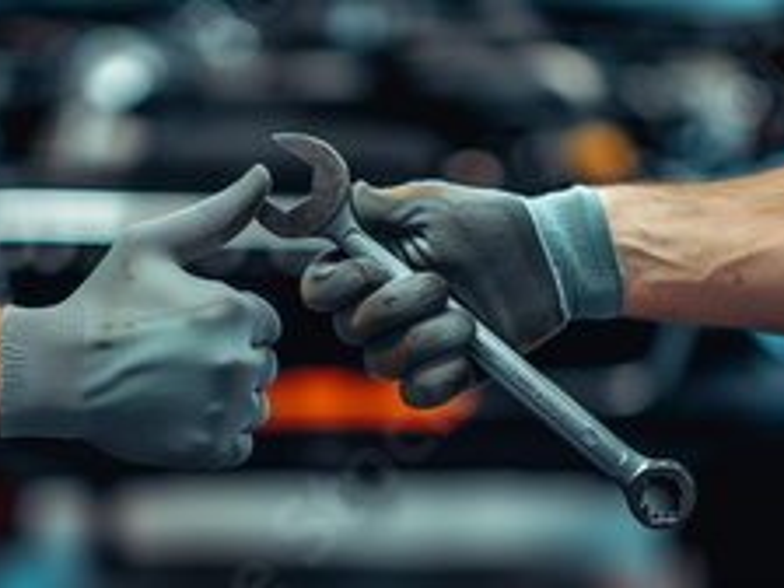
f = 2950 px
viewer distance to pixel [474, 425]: 1.36 m
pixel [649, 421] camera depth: 1.36 m
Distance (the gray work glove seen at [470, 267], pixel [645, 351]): 0.13 m
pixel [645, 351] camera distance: 1.38 m
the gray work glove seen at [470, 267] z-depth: 1.29 m
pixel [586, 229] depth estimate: 1.32 m
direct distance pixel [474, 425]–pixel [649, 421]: 0.08 m
